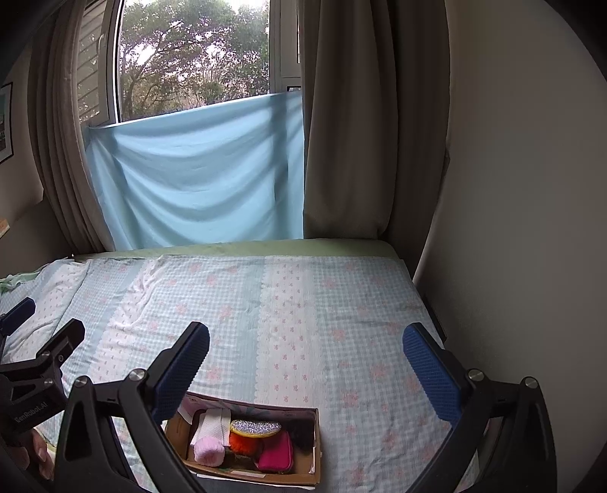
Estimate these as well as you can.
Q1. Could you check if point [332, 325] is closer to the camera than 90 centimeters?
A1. Yes.

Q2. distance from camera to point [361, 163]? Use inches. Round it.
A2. 31 inches.

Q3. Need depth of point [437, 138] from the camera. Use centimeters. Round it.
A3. 70 centimeters.

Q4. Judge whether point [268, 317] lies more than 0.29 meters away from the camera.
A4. Yes.

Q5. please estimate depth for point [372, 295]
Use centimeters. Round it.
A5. 75 centimeters.

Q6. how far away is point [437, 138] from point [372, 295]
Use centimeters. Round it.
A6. 65 centimeters.

